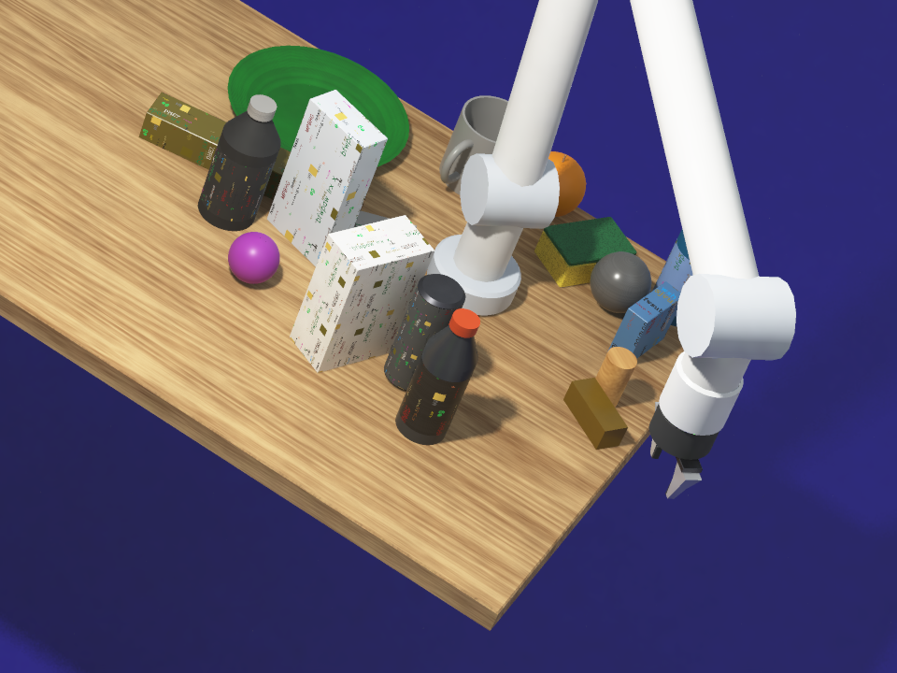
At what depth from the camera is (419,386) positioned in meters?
3.226

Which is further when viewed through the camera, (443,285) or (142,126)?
(142,126)

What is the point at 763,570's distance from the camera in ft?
14.502

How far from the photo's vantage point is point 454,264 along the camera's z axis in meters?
3.442

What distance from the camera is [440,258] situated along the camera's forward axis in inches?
135.48

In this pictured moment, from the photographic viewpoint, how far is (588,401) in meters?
3.353

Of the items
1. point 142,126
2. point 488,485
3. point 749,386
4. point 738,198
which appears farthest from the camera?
point 749,386

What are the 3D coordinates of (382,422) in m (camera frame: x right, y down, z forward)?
(-0.070, 0.091, 3.274)

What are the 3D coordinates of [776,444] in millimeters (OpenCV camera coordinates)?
(494, 162, 4627)

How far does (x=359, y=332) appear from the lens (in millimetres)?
3287

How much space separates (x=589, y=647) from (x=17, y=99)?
1216 mm

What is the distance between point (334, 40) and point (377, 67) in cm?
8.7

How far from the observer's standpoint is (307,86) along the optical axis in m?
3.642

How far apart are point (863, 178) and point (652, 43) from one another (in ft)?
7.342

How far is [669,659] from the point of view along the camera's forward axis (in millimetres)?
4234

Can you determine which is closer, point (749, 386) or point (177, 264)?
point (177, 264)

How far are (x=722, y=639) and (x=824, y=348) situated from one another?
2.302ft
